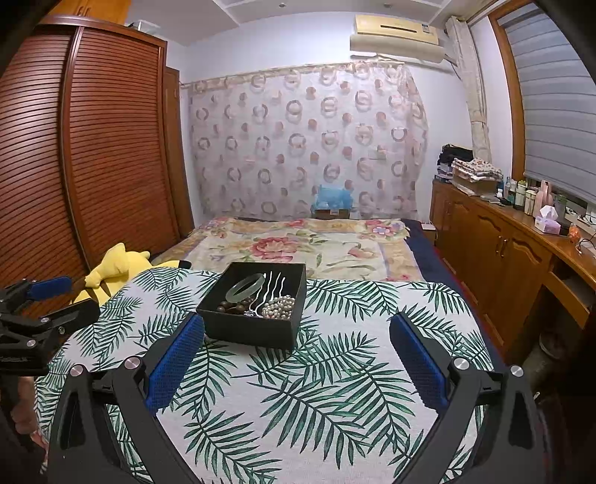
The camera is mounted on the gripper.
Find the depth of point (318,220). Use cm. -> That's 151.4 centimeters.
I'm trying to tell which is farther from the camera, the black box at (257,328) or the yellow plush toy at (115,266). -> The yellow plush toy is the farther one.
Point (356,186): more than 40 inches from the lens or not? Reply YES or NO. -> YES
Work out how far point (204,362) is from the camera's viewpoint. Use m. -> The depth is 0.259 meters.
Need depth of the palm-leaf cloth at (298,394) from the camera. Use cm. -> The depth is 21.7 centimeters.
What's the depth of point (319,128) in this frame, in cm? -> Somewhere near 186.2 centimeters.
